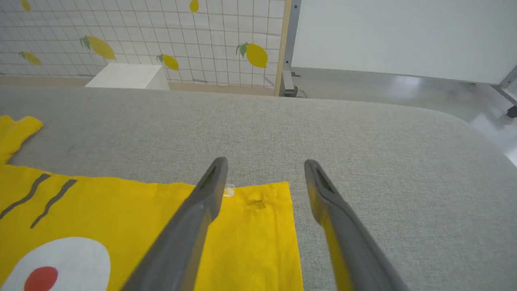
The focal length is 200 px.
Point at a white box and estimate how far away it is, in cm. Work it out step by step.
Position in the image: (125, 76)
Opposite edges: (97, 74), (165, 76)
Span in pixels = sqrt((165 - 97)^2 + (76 - 74)^2) = 68 px
Physical span: about 25.1 cm
Distance from the camera = focal length * physical span / span in pixels = 200 * 25.1 / 68 = 73.8 cm
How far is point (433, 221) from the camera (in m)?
0.188
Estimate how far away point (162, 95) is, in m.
0.311
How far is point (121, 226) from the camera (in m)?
0.165
